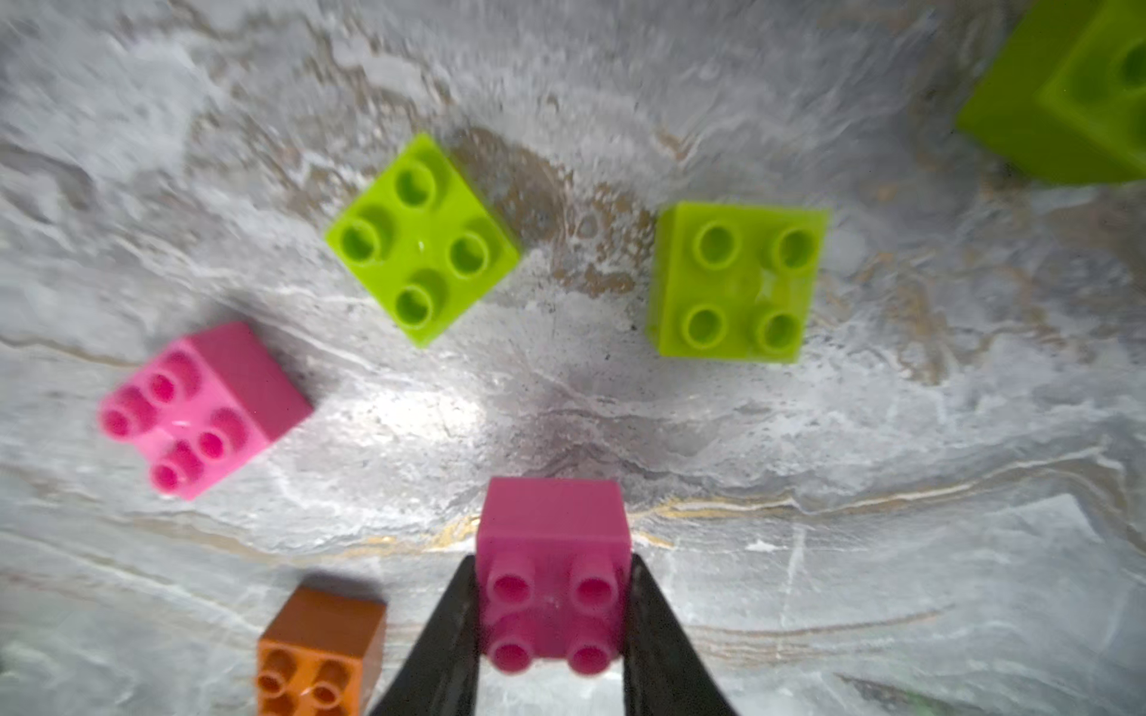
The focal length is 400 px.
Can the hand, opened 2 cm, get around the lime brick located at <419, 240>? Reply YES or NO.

NO.

